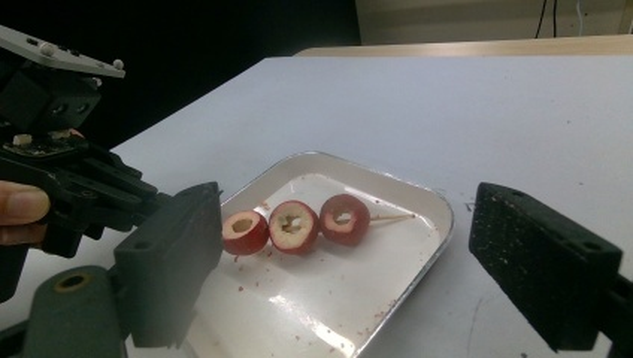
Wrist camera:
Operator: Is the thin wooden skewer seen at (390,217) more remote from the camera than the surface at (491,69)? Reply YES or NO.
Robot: NO
